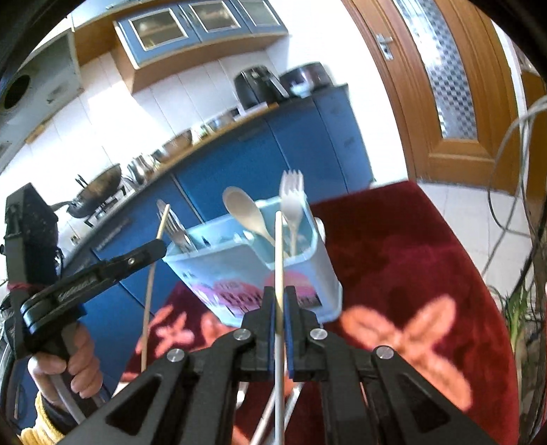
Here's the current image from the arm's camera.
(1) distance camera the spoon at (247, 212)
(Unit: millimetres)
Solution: 235 mm
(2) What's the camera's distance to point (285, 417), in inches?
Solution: 5.7 in
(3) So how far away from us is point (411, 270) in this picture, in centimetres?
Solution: 23.3 cm
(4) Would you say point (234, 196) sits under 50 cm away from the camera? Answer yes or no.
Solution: yes
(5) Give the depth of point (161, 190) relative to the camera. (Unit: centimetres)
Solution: 65.8 cm
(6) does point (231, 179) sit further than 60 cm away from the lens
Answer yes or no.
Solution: yes
